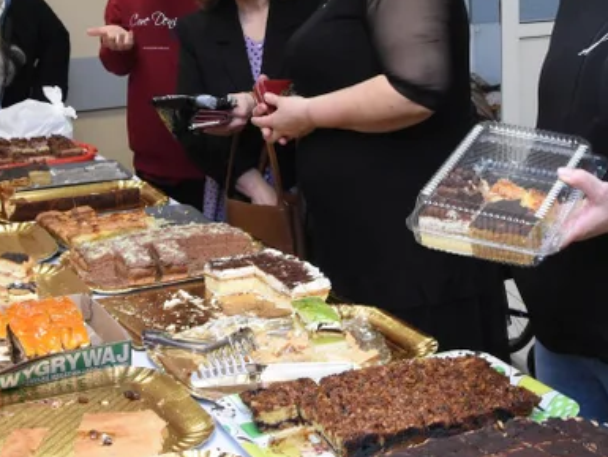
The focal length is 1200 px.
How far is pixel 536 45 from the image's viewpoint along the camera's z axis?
21.2ft

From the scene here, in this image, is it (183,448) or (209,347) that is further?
(209,347)

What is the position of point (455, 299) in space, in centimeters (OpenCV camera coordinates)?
(34, 16, 267)

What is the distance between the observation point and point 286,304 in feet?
7.74

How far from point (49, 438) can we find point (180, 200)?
224 centimetres

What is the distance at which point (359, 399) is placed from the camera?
5.93ft

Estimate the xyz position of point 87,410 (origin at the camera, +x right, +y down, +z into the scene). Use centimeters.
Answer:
(-35, 30, 201)

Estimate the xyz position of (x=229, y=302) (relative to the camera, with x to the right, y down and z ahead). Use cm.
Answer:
(-15, 15, 242)

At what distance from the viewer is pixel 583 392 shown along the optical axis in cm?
201

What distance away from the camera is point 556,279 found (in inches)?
76.7

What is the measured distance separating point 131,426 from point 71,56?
376 cm

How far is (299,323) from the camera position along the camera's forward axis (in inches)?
88.9

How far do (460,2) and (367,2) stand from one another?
201 mm

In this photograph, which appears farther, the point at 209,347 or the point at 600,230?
the point at 209,347

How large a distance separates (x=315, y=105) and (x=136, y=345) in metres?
0.70

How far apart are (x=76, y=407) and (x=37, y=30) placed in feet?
10.1

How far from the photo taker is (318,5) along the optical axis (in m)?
3.47

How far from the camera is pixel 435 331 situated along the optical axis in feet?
8.78

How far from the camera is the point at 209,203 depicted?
144 inches

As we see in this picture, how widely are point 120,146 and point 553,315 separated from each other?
403 centimetres
